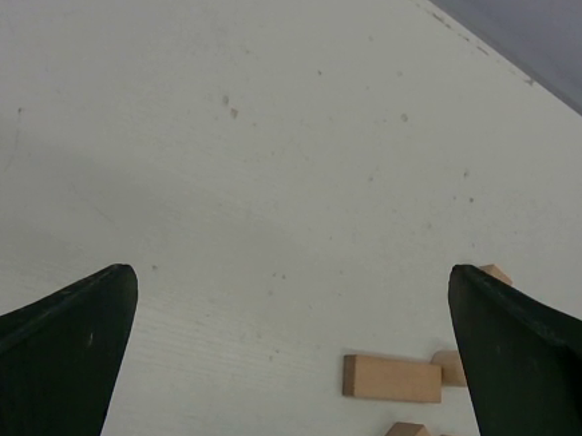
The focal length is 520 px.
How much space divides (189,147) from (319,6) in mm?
202

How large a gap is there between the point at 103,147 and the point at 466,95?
38.8 centimetres

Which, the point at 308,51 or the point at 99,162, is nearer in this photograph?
the point at 99,162

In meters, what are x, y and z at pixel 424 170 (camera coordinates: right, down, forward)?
(0.128, -0.045, 0.491)

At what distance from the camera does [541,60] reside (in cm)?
64.9

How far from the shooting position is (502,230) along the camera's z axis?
1.739ft

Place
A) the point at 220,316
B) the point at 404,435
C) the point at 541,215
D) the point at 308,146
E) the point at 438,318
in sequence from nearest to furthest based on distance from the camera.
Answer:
the point at 220,316
the point at 404,435
the point at 308,146
the point at 438,318
the point at 541,215

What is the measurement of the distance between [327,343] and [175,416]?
0.121 metres

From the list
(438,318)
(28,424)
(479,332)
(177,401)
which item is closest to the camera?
(28,424)

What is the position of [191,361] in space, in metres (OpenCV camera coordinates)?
(-0.063, 0.091, 0.335)

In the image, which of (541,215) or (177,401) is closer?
(177,401)

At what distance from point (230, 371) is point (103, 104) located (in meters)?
0.194

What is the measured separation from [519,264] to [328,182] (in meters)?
0.245

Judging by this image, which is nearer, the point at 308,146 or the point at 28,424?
the point at 28,424

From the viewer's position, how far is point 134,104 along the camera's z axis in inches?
14.15

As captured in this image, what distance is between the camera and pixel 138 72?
0.366 m

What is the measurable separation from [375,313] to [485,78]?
327mm

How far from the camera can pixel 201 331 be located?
34.3 cm

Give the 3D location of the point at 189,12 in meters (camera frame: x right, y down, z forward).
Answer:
(-0.078, -0.157, 0.401)

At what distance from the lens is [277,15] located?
0.446 meters

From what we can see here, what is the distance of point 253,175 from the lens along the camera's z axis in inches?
15.48

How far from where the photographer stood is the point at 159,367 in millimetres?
324

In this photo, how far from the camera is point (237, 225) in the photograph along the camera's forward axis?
0.376 m
